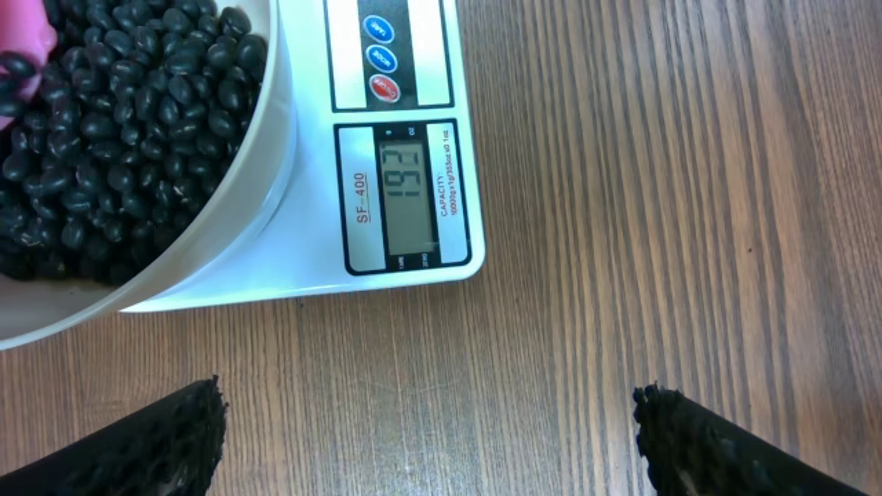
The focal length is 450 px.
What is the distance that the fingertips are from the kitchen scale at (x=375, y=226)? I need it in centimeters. 11.6 cm
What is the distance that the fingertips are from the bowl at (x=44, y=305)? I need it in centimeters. 14.7 cm
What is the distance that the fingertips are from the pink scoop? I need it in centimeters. 19.2 cm
